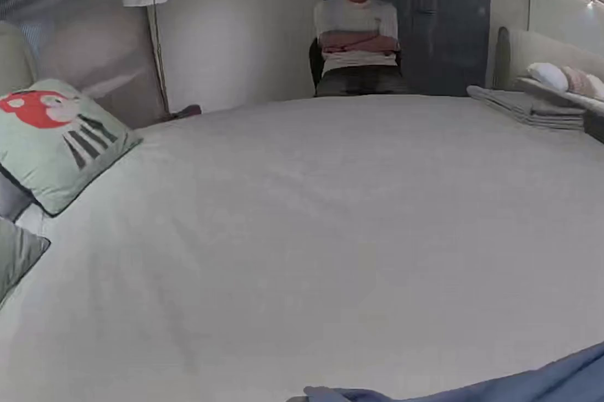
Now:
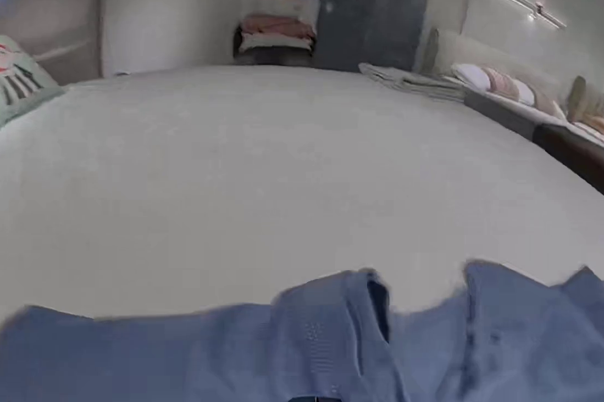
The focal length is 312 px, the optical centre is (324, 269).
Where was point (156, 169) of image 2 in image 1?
[440, 360]
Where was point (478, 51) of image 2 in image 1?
[547, 47]
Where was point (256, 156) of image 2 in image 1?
[535, 317]
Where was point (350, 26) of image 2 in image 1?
[419, 32]
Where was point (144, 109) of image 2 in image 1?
[299, 191]
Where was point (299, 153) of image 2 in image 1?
[564, 300]
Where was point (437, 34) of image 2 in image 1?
[506, 33]
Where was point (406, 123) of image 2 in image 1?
[589, 200]
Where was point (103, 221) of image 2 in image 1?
out of view
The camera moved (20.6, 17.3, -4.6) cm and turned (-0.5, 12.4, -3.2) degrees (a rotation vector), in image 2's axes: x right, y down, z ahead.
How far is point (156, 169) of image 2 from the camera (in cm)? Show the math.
Same point in image 1: (440, 360)
Lens distortion: too large to triangulate
Estimated depth ≈ 28.1 cm
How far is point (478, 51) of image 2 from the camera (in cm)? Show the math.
Same point in image 1: (547, 47)
Lens distortion: too large to triangulate
Estimated depth ≈ 225.6 cm
